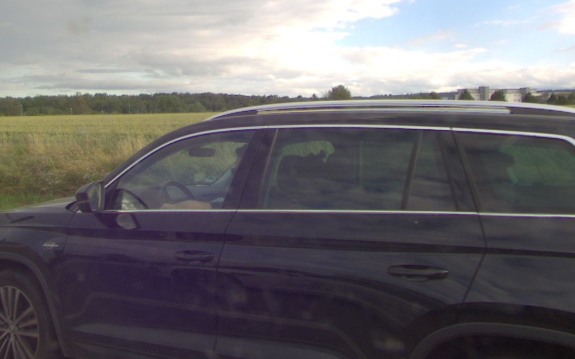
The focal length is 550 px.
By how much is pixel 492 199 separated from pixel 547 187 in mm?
192

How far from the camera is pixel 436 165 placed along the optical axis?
240 centimetres

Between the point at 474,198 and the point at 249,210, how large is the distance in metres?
2.04

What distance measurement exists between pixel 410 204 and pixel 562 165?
585mm

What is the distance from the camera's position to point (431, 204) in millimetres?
2378

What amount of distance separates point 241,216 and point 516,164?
2.35 m

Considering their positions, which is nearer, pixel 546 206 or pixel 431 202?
pixel 546 206

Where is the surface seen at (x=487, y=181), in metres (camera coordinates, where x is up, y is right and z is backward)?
(0.00, 0.78, -2.31)

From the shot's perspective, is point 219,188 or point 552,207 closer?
point 552,207

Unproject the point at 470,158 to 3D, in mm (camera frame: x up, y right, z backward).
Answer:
(89, 724, -2338)

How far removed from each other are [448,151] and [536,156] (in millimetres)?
318

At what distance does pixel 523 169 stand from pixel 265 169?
1103mm

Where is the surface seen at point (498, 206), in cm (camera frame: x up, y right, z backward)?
(-9, 77, -219)

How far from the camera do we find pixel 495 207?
7.42 feet

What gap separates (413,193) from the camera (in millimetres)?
2486

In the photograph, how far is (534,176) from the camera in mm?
2223

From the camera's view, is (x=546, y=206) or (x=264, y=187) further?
(x=264, y=187)

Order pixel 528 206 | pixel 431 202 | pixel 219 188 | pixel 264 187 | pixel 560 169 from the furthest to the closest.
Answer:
pixel 219 188, pixel 264 187, pixel 431 202, pixel 560 169, pixel 528 206

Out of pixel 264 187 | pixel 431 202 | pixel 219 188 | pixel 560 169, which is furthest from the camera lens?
pixel 219 188

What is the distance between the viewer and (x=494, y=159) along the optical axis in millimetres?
2341

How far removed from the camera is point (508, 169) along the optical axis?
2340mm

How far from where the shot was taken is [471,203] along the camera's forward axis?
2.22 meters

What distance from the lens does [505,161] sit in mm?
2384
